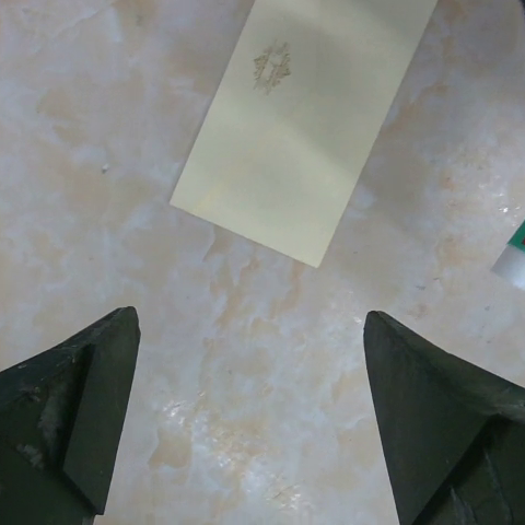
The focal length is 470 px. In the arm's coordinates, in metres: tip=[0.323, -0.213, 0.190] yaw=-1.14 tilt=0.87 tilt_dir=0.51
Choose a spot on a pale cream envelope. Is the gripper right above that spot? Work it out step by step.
Pale cream envelope: at (325, 49)
Spot straight below the gripper: (270, 289)
Offset right in the picture ≈ 0.036 m
Offset up in the picture ≈ 0.160 m
Picture right, in the arm's axes = (cos(yaw), sin(yaw)) = (cos(-1.14), sin(-1.14)) = (0.418, -0.909)
Picture up, in the arm's axes = (-sin(yaw), cos(yaw)) = (0.909, 0.418)
Move = offset right × picture right + offset up × picture up = 0.036 × (0.418, -0.909) + 0.160 × (0.909, 0.418) = (0.160, 0.034) m
Target = tip + move = (0.323, -0.213) + (0.160, 0.034) = (0.483, -0.179) m
Distance to move = √(0.160² + 0.034²) = 0.164 m
Lined up (within 0.02 m)? 0.164 ≥ 0.02, so no
